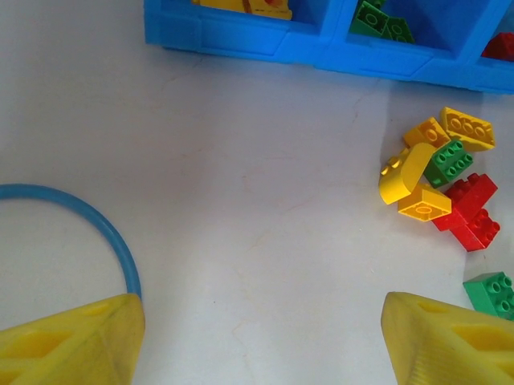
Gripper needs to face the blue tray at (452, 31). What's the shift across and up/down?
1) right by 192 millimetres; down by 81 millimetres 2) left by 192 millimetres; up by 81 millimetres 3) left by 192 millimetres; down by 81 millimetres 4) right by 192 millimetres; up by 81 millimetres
4

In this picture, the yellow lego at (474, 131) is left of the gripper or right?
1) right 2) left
1

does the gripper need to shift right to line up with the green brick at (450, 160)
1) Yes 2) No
1

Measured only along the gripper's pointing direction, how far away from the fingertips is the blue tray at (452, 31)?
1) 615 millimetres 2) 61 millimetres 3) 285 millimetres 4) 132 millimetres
3

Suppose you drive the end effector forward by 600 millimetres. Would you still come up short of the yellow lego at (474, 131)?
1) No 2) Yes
1

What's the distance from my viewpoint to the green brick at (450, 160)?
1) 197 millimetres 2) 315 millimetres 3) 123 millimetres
2

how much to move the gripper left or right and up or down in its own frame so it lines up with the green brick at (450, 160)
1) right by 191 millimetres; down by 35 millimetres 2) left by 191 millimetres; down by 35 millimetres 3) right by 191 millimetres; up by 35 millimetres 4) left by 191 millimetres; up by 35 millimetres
1

